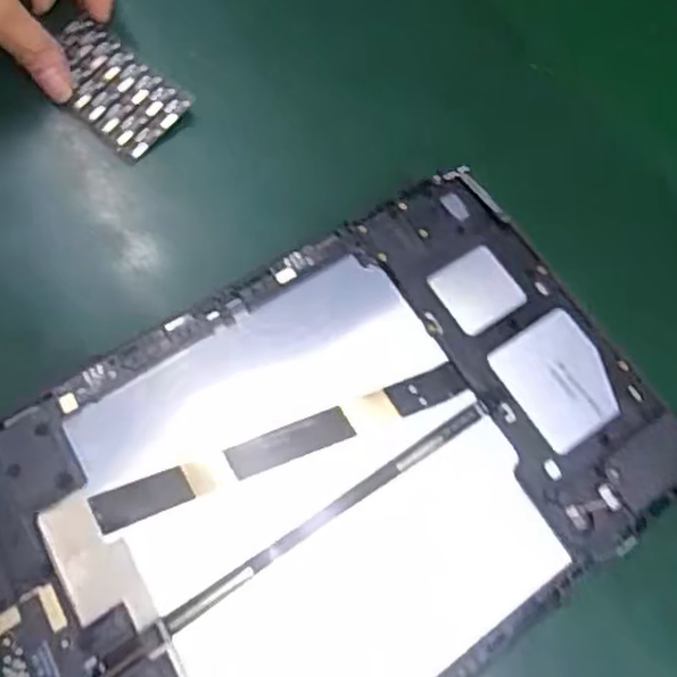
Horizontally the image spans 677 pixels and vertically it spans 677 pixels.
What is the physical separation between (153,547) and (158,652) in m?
0.03

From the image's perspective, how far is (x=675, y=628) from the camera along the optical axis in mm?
317

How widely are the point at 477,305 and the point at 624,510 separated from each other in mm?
86

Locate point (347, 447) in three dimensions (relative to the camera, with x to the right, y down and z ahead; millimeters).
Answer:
(1, 35, 298)

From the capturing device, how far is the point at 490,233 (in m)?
0.33

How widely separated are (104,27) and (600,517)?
0.988ft

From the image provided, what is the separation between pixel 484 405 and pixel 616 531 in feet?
0.20

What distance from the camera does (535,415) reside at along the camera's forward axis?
310 mm

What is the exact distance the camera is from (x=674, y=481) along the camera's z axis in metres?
0.31

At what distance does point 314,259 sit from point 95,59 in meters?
0.15

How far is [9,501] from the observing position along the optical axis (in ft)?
0.90

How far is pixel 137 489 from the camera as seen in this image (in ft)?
0.92

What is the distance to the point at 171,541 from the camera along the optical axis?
28.4 cm

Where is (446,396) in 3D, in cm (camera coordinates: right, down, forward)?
(3.9, 1.7, 30.6)

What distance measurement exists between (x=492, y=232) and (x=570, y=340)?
52mm

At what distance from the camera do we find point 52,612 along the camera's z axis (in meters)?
0.27

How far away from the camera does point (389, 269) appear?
317 millimetres

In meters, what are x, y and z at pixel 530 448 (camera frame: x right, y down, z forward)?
(0.069, 0.035, 0.306)
